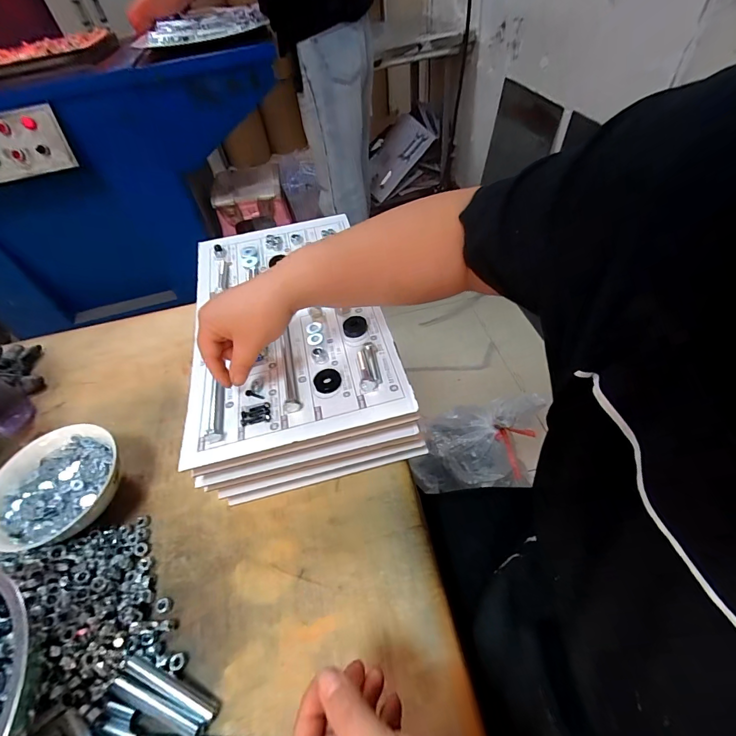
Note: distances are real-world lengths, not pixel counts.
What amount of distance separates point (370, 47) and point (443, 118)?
57.2 centimetres

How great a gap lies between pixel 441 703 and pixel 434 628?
0.051 metres

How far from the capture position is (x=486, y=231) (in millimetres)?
320

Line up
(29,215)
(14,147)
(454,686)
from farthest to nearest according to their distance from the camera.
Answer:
(29,215) > (14,147) > (454,686)

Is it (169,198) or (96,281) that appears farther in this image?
(96,281)

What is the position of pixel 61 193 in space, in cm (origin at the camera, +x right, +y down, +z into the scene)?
(-105.7, -60.1, 128.8)

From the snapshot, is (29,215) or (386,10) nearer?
(29,215)

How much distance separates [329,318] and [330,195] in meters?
1.210

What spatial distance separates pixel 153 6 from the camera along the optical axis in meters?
1.321

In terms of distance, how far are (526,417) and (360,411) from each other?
1.636 ft

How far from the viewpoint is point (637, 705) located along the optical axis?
0.180 meters

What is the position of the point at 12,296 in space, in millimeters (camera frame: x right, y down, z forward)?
(-1436, -290, 1507)

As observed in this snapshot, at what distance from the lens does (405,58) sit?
1539mm

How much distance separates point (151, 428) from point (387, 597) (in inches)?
15.06

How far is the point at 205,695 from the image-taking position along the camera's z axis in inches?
12.77

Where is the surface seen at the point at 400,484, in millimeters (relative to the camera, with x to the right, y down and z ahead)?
(37, 133, 426)

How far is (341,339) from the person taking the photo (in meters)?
0.446

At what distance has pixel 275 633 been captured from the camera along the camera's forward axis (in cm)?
34.9

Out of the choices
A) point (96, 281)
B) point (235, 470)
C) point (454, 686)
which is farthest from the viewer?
point (96, 281)

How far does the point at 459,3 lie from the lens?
1.637 metres

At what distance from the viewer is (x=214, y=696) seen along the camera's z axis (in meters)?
0.324

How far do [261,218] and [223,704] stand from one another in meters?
1.654
